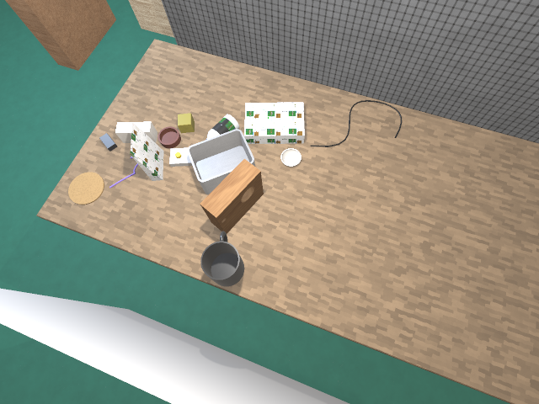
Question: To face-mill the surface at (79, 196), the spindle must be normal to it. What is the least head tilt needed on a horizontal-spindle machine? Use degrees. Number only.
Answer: 90

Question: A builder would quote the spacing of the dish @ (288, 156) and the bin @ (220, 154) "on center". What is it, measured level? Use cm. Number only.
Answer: 19

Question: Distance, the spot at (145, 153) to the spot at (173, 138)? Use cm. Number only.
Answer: 14

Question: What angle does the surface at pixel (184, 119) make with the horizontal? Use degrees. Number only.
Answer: 1

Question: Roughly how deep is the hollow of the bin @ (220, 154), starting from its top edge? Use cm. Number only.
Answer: 8

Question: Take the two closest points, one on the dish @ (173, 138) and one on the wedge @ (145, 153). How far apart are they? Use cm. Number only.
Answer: 1

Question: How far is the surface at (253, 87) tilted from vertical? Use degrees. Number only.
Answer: 90

